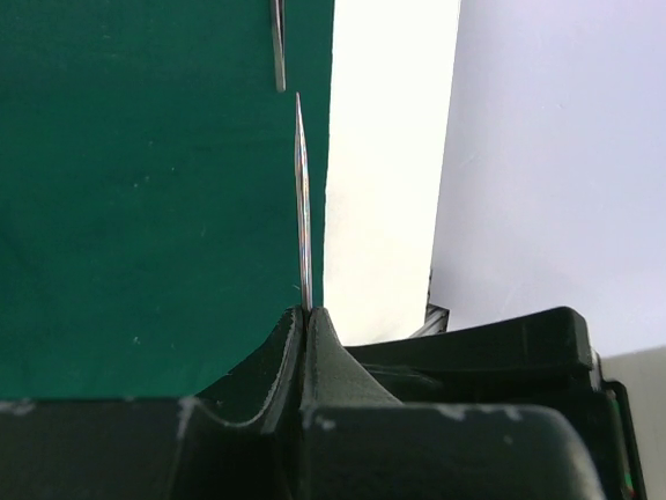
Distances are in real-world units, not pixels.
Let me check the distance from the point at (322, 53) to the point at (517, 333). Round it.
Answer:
14 inches
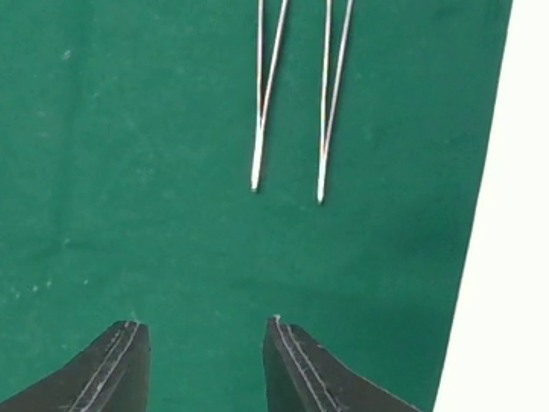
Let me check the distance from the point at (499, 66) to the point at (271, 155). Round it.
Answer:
4 inches
